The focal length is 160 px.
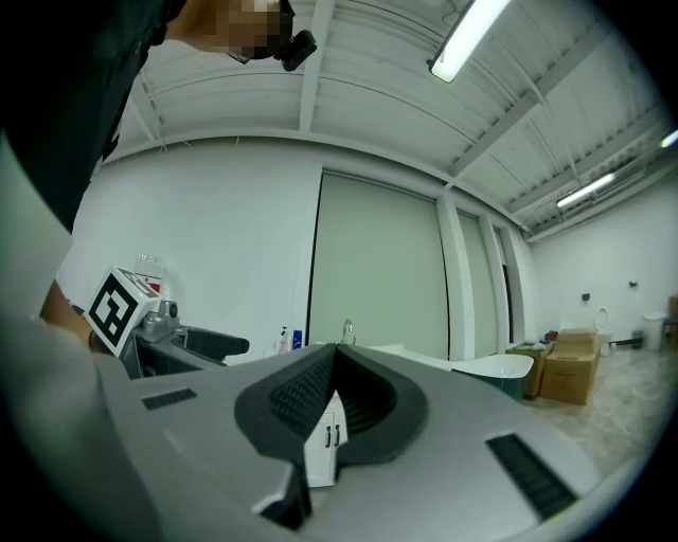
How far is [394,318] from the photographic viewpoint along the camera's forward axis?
136.3 cm

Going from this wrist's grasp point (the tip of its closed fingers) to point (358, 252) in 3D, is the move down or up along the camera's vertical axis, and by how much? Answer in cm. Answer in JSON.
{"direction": "up", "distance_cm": 20.8}

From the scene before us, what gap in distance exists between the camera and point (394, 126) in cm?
130.1

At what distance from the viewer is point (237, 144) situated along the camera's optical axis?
1.319m

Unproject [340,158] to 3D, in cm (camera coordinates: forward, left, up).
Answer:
(152.2, -1.0, 119.6)

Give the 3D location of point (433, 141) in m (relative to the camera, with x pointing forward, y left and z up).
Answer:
(1.381, -1.070, 1.461)

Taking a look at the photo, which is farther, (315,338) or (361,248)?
(361,248)

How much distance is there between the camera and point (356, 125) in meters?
1.336

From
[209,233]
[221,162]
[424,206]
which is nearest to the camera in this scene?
[209,233]

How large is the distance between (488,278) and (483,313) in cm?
57.3

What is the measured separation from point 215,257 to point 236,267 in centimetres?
19.5

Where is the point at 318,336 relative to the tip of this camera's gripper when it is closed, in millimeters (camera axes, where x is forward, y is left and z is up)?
(1059, 156, -456)

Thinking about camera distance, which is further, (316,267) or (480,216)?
(480,216)

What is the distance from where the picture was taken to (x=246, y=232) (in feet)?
3.652

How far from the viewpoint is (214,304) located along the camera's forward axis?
0.933 meters

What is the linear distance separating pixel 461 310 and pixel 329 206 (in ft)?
5.686

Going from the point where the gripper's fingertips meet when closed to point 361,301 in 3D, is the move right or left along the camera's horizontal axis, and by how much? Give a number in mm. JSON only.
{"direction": "right", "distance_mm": 193}

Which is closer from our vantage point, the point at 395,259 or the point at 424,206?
the point at 395,259

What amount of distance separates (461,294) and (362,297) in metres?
1.108

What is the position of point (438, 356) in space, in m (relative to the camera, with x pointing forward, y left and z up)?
(1.372, -1.003, -0.887)

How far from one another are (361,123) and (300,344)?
2.064m

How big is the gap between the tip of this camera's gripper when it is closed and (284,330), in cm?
95.3

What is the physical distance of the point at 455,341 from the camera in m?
1.416

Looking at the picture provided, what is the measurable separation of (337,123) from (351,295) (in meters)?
1.739

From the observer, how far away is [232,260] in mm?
1037

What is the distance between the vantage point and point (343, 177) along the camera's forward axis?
1661 mm

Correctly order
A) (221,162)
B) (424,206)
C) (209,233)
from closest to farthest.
(209,233)
(221,162)
(424,206)
